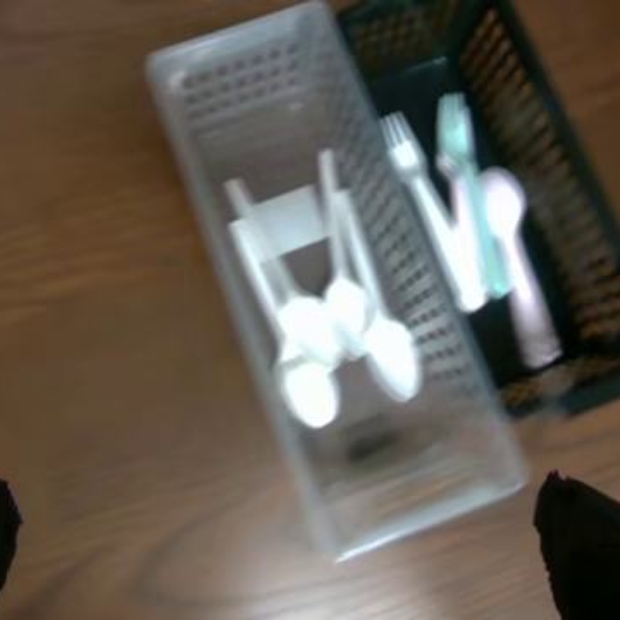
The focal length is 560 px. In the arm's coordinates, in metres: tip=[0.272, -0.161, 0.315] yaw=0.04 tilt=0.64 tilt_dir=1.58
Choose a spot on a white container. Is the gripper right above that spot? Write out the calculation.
White container: pixel (410, 462)
Where the gripper would land: (258, 437)
Gap right in the image ≈ 0.111 m
Gap up in the image ≈ -0.017 m
Image right, in the arm's axes = (cos(yaw), sin(yaw)) = (cos(0.04), sin(0.04)) = (0.999, 0.040)
Image up, in the arm's axes = (-sin(yaw), cos(yaw)) = (-0.040, 0.999)
Move = gap right × image right + gap up × image up = 0.111 × (0.999, 0.040) + (-0.017) × (-0.040, 0.999) = (0.112, -0.013) m
Target = tip + move = (0.272, -0.161) + (0.112, -0.013) = (0.384, -0.174) m
Length of the move = √(0.112² + (-0.013)²) = 0.113 m
Lined up (within 0.02 m)? 0.113 ≥ 0.02, so no
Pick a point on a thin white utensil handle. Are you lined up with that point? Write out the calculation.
Thin white utensil handle: pixel (539, 345)
Where the gripper would land: (258, 437)
Gap right in the image ≈ 0.209 m
Gap up in the image ≈ 0.069 m
Image right, in the arm's axes = (cos(yaw), sin(yaw)) = (cos(0.04), sin(0.04)) = (0.999, 0.040)
Image up, in the arm's axes = (-sin(yaw), cos(yaw)) = (-0.040, 0.999)
Move = gap right × image right + gap up × image up = 0.209 × (0.999, 0.040) + 0.069 × (-0.040, 0.999) = (0.206, 0.077) m
Target = tip + move = (0.272, -0.161) + (0.206, 0.077) = (0.478, -0.084) m
Length of the move = √(0.206² + 0.077²) = 0.220 m
Lined up (within 0.02 m)? 0.220 ≥ 0.02, so no
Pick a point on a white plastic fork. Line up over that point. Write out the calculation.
White plastic fork: pixel (460, 266)
Where the gripper would land: (258, 437)
Gap right in the image ≈ 0.152 m
Gap up in the image ≈ 0.128 m
Image right, in the arm's axes = (cos(yaw), sin(yaw)) = (cos(0.04), sin(0.04)) = (0.999, 0.040)
Image up, in the arm's axes = (-sin(yaw), cos(yaw)) = (-0.040, 0.999)
Move = gap right × image right + gap up × image up = 0.152 × (0.999, 0.040) + 0.128 × (-0.040, 0.999) = (0.147, 0.134) m
Target = tip + move = (0.272, -0.161) + (0.147, 0.134) = (0.419, -0.027) m
Length of the move = √(0.147² + 0.134²) = 0.199 m
Already lined up (within 0.02 m)? 0.199 ≥ 0.02, so no
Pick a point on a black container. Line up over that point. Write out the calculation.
Black container: pixel (436, 49)
Where the gripper would land: (258, 437)
Gap right in the image ≈ 0.138 m
Gap up in the image ≈ 0.304 m
Image right, in the arm's axes = (cos(yaw), sin(yaw)) = (cos(0.04), sin(0.04)) = (0.999, 0.040)
Image up, in the arm's axes = (-sin(yaw), cos(yaw)) = (-0.040, 0.999)
Move = gap right × image right + gap up × image up = 0.138 × (0.999, 0.040) + 0.304 × (-0.040, 0.999) = (0.126, 0.309) m
Target = tip + move = (0.272, -0.161) + (0.126, 0.309) = (0.398, 0.148) m
Length of the move = √(0.126² + 0.309²) = 0.334 m
Already lined up (within 0.02 m)? 0.334 ≥ 0.02, so no
